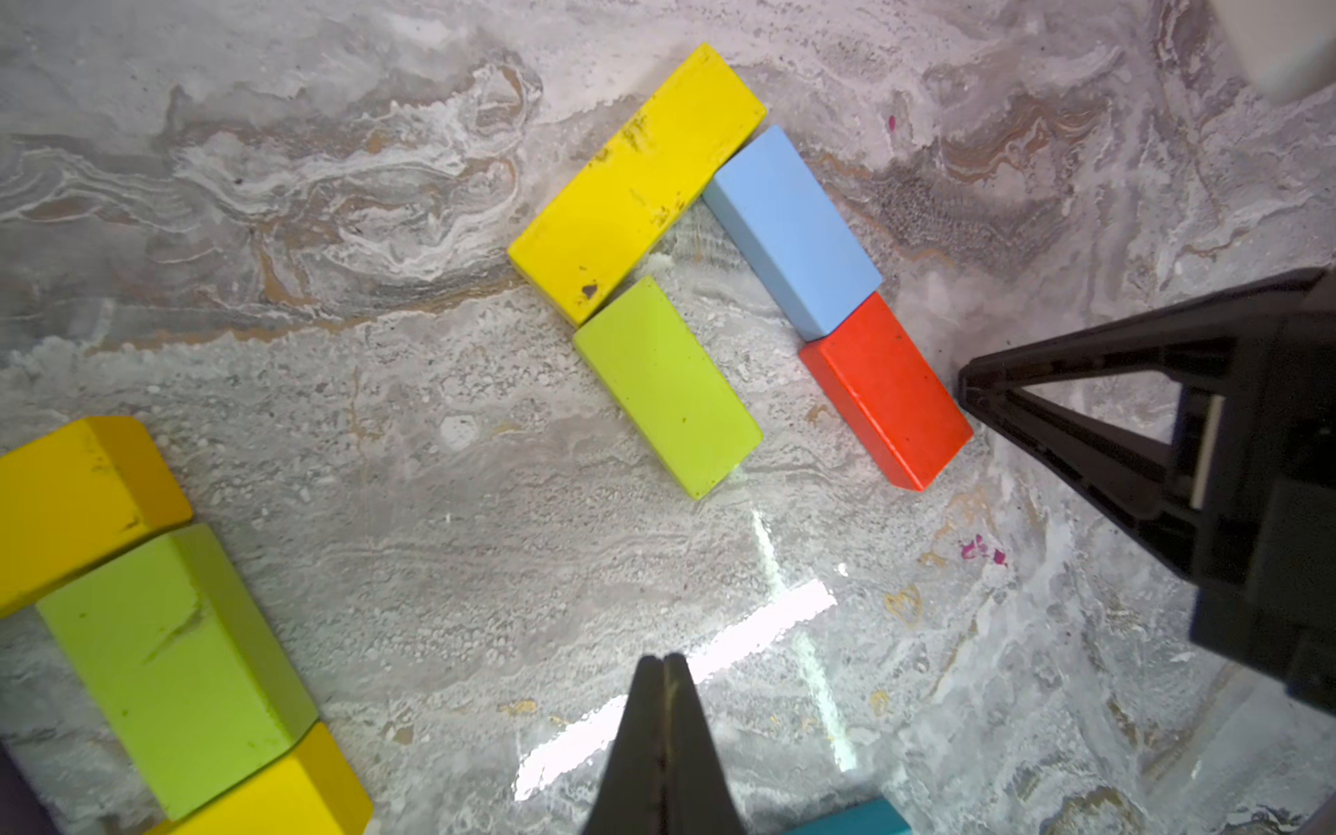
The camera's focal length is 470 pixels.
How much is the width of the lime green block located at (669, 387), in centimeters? That'd be about 3.0 cm.
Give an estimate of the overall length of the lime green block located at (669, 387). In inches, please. Best guess, 2.4 in.
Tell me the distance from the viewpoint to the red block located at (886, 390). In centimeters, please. It's about 15.7 cm away.
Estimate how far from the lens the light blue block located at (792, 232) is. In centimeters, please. I'd estimate 15.1 cm.
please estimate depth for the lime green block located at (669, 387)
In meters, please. Maybe 0.142 m.
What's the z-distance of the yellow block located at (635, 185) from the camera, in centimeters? It's 14.1 cm away.
